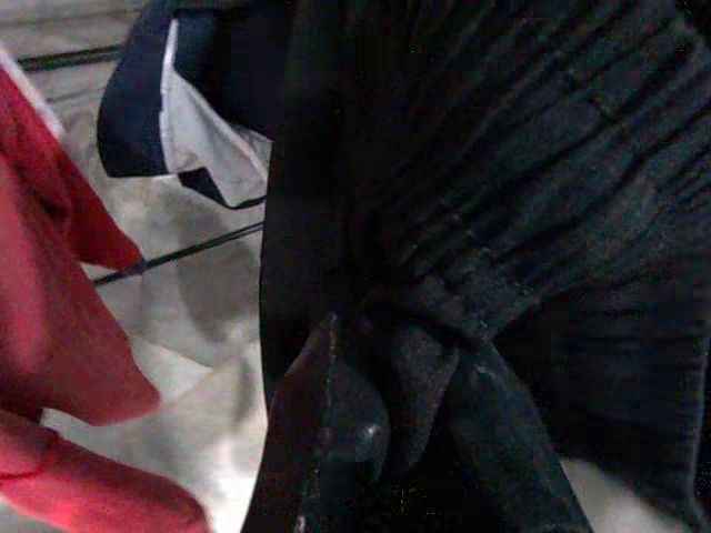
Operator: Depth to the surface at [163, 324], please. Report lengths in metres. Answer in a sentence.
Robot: Along the camera's viewing axis, the surface at [163, 324] is 0.809 meters out.
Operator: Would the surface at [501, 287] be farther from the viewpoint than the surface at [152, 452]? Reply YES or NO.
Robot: NO
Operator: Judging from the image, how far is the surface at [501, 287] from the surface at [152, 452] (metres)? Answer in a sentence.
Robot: The surface at [152, 452] lies at a distance from the surface at [501, 287] of about 0.771 meters.
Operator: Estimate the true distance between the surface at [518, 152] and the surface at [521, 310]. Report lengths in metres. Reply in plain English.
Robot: Straight-line distance, the surface at [518, 152] to the surface at [521, 310]: 0.023 meters.
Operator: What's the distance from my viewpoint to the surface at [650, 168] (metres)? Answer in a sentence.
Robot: The distance from the camera to the surface at [650, 168] comes out to 0.063 meters.
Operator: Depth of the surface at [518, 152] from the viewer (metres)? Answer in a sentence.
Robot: Along the camera's viewing axis, the surface at [518, 152] is 0.063 meters out.
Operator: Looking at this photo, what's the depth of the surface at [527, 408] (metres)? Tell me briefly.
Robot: The camera depth at the surface at [527, 408] is 0.062 meters.
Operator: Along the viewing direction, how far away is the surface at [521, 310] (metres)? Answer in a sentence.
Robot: Looking through the camera, the surface at [521, 310] is about 0.067 meters away.
